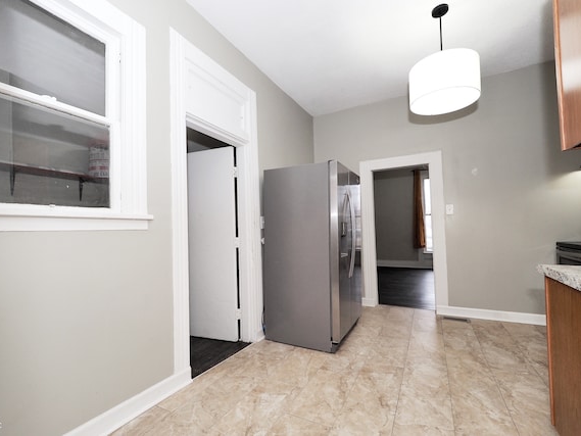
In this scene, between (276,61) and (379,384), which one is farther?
(276,61)

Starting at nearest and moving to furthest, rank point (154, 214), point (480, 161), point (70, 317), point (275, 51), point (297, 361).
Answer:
point (70, 317), point (154, 214), point (297, 361), point (275, 51), point (480, 161)

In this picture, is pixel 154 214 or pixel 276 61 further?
pixel 276 61

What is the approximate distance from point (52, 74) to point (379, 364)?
2844 millimetres

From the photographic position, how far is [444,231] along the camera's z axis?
11.4 feet

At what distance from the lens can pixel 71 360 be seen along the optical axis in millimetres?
1318

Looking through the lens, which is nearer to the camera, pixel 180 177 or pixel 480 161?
pixel 180 177

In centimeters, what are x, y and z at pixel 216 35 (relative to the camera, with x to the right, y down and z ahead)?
(-64, -159, 238)

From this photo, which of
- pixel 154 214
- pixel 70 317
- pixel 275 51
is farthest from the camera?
pixel 275 51

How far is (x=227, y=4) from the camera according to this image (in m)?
2.11

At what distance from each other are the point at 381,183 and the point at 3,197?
7514 millimetres

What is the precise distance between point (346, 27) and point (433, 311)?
334 centimetres

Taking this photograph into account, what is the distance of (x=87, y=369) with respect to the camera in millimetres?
1376

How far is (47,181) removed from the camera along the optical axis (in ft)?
4.41

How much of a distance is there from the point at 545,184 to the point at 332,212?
2468mm

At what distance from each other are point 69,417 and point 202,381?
0.82 meters

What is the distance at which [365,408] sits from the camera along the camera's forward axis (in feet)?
5.44

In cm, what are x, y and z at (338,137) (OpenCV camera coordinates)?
(72, -121, 415)

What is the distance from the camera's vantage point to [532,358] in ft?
7.39

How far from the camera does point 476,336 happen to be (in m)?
2.75

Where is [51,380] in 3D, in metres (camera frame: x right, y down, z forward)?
(-1.10, 0.75, 1.24)

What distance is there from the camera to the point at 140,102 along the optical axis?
66.6 inches

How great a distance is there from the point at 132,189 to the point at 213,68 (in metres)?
1.31
